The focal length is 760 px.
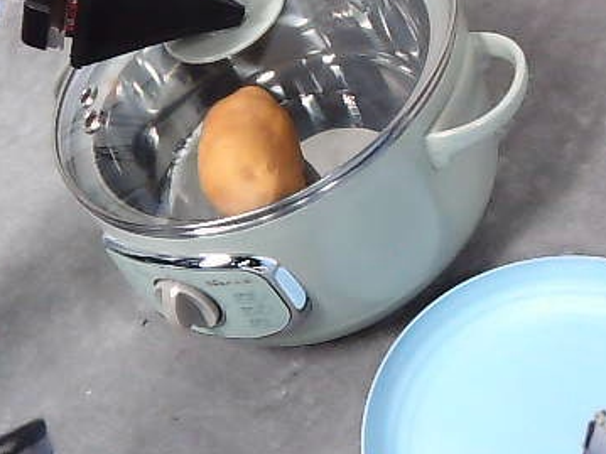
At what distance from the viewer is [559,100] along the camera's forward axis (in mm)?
517

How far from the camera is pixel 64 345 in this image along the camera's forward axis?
1.801 ft

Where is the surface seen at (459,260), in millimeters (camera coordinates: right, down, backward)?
(98, 21, -471)

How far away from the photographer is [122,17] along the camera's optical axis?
38.1cm

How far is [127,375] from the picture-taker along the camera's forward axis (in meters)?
0.512

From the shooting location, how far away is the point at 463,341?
427 mm

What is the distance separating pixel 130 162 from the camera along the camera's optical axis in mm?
477

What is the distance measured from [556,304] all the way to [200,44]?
0.783 feet

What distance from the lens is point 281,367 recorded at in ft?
1.550

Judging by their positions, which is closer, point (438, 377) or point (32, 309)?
point (438, 377)

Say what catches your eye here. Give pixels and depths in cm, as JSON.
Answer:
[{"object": "orange-brown oval potato", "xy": [252, 145], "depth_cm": 44.6}]

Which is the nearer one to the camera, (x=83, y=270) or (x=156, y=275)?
(x=156, y=275)

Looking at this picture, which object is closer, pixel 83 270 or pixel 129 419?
pixel 129 419

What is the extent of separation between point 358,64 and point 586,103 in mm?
152

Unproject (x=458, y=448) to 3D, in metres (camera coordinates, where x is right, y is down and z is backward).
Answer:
(0.082, 0.117, -0.394)

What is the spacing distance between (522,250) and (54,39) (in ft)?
0.935

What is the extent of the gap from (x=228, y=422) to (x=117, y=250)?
0.127 m

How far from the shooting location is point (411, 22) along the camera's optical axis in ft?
1.461
